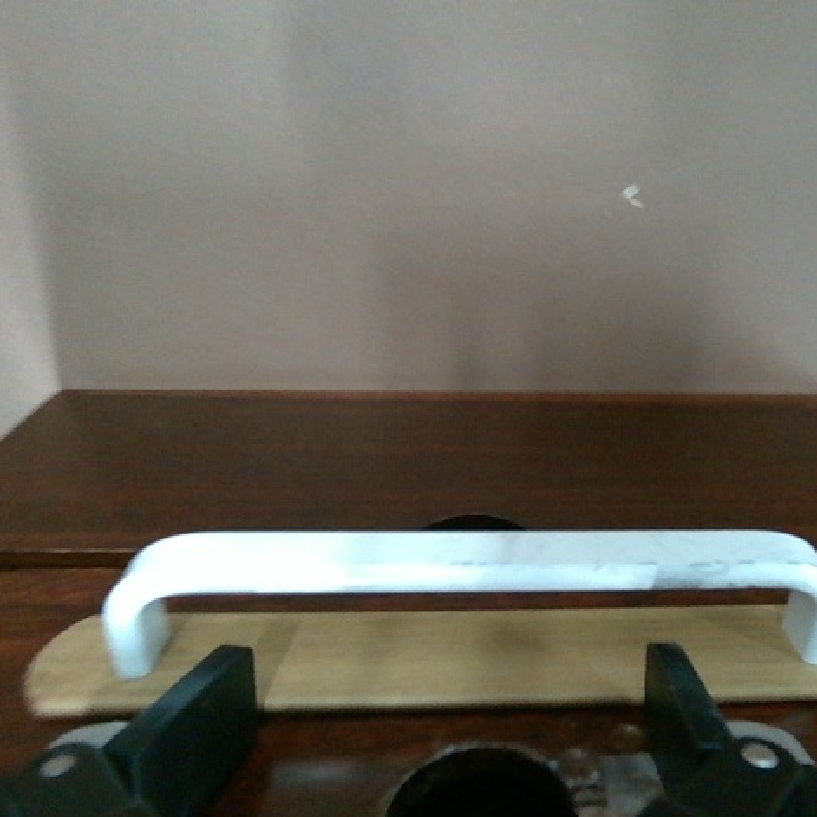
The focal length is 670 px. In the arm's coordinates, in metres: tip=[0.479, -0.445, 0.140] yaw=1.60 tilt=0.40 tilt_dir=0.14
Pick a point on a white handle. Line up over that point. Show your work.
White handle: at (200, 562)
Where the gripper would land: (447, 677)
Gap right in the picture ≈ -0.050 m
Gap up in the picture ≈ 0.042 m
Picture right, in the arm's axes = (cos(yaw), sin(yaw)) = (cos(1.60), sin(1.60)) = (-0.029, 1.000)
Picture up, in the arm's axes = (-sin(yaw), cos(yaw)) = (-1.000, -0.029)
Move = gap right × picture right + gap up × picture up = -0.050 × (-0.029, 1.000) + 0.042 × (-1.000, -0.029) = (-0.041, -0.051) m
New position = tip + move = (0.479, -0.445) + (-0.041, -0.051) = (0.438, -0.496) m
Length of the move = √((-0.041)² + (-0.051)²) = 0.065 m
Lined up already (within 0.02 m)? 0.065 ≥ 0.02, so no
